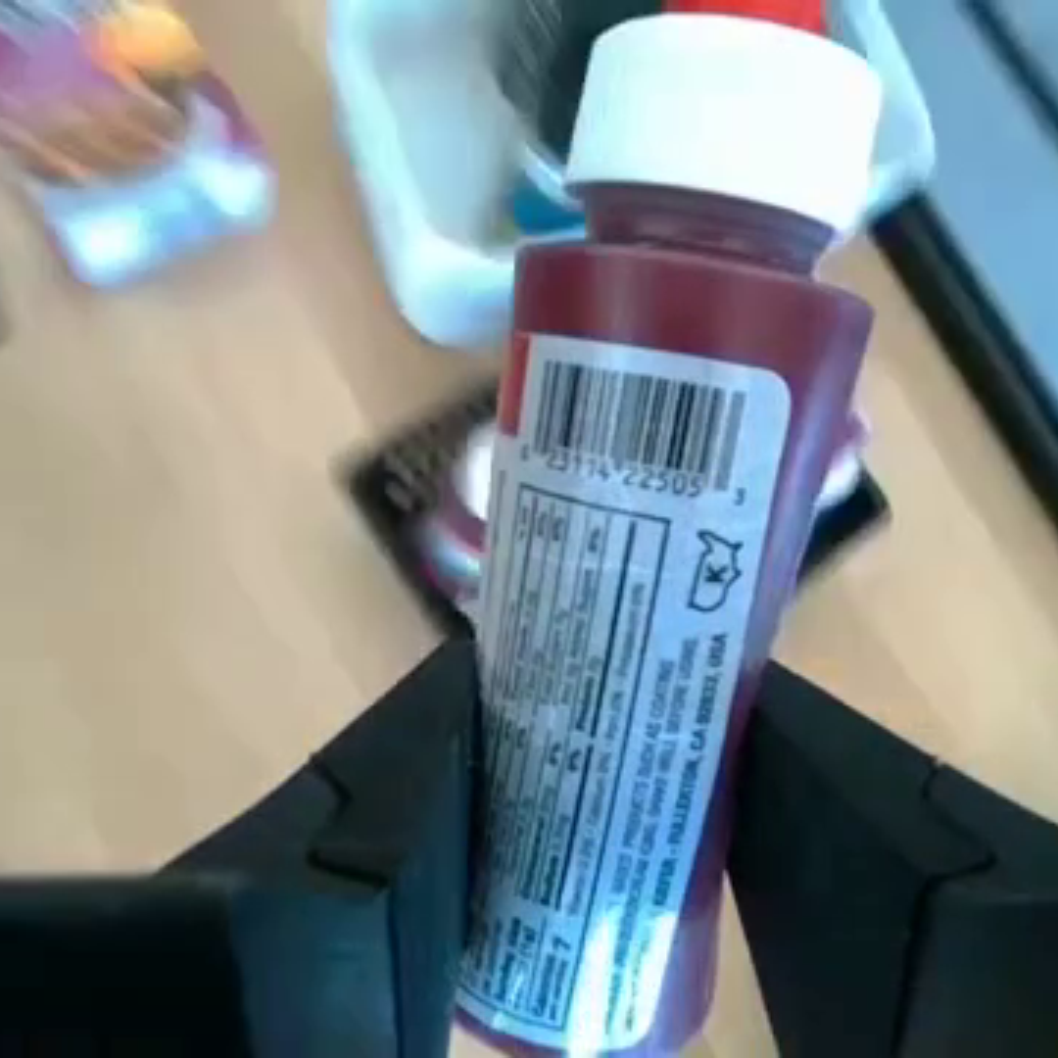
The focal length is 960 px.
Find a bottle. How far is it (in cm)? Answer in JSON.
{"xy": [686, 351], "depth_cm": 7.8}
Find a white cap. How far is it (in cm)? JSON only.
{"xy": [727, 104], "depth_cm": 7.6}
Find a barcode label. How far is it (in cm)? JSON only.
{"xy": [642, 421], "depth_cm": 8.0}
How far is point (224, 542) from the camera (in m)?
0.33
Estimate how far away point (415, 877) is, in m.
0.07
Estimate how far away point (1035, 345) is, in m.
1.50
